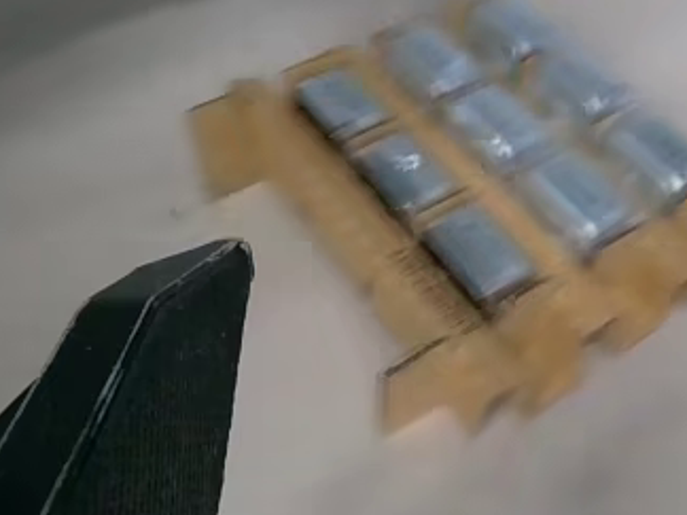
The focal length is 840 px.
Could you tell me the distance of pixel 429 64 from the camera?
353 millimetres

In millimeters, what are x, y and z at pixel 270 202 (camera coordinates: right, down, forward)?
(-30, -24, 358)

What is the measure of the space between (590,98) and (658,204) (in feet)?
0.19

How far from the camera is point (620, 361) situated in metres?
0.31

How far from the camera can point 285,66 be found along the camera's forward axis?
41.2 cm

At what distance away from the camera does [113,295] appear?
0.08m

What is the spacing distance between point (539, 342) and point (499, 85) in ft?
0.40

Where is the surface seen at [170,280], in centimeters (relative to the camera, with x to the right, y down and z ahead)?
(-1.7, 0.2, 8.4)

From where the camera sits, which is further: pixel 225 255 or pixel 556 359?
pixel 556 359

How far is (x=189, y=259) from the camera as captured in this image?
0.309 feet

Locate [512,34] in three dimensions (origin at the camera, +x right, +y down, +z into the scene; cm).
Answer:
(7.6, -10.1, 36.9)

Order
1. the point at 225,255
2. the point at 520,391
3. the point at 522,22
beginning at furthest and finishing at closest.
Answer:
the point at 522,22 > the point at 520,391 > the point at 225,255

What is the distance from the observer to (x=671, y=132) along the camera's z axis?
1.088 feet

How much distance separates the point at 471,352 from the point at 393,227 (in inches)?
2.37

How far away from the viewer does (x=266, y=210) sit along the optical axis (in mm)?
356

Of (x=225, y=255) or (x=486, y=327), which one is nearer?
(x=225, y=255)

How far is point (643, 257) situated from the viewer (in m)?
0.30

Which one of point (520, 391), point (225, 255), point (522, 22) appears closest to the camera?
point (225, 255)

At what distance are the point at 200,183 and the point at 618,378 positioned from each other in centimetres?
18.9

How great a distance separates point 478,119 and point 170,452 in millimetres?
277

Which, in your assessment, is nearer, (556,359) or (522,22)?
(556,359)

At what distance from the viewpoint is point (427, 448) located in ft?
0.94
